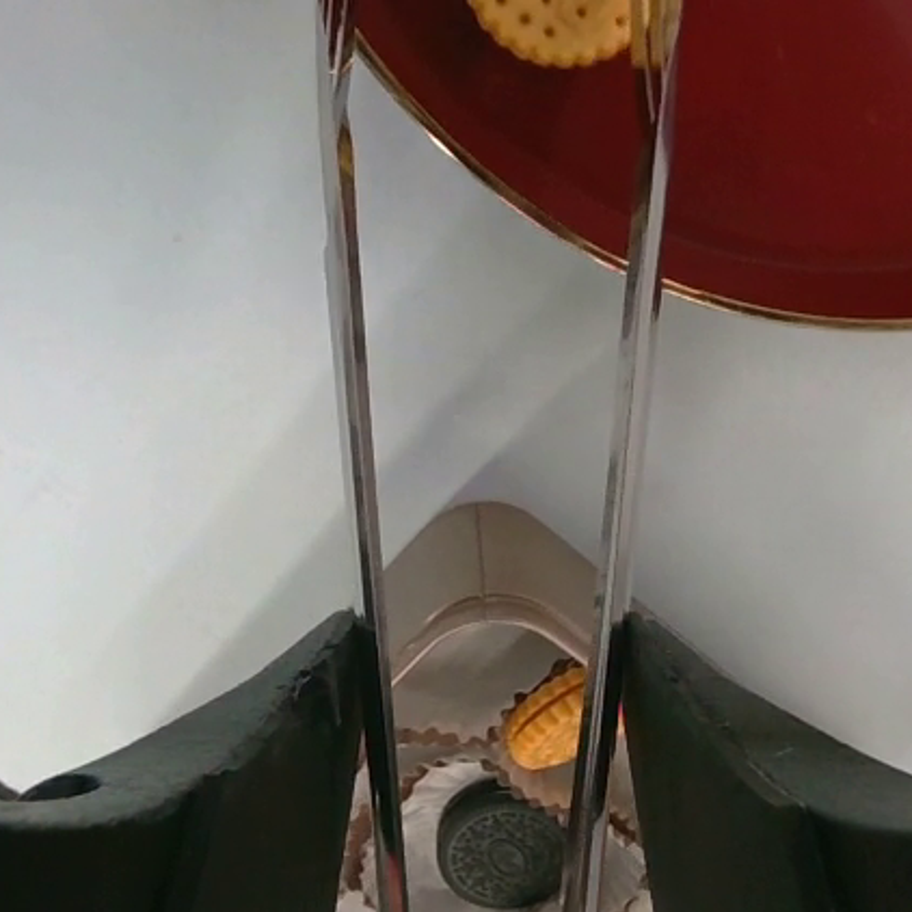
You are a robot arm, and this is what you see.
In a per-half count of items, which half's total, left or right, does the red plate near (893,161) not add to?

left

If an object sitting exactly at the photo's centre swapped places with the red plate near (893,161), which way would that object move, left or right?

right

